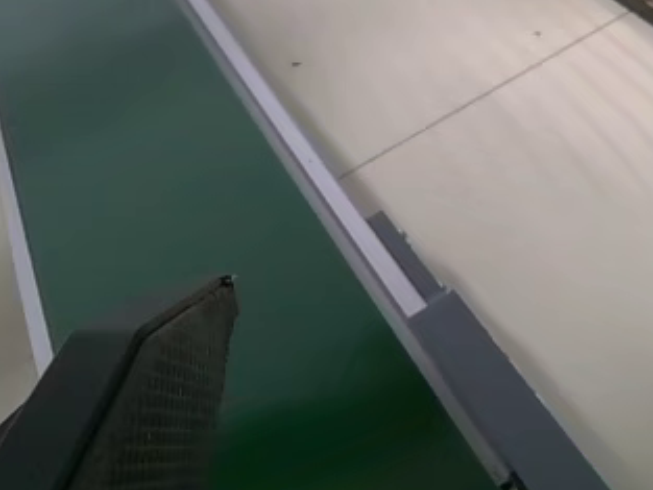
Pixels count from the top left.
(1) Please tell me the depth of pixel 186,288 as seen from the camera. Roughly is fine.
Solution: It's roughly 10 cm from the lens.
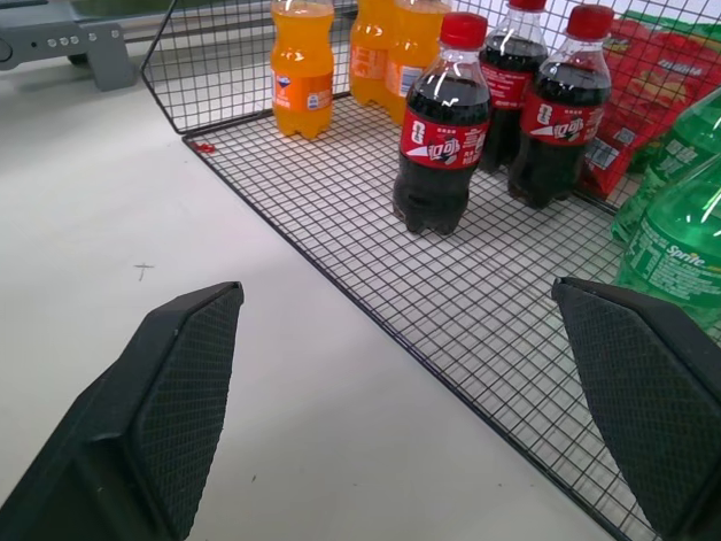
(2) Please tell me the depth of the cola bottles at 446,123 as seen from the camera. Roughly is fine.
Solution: It's roughly 30 cm from the lens.
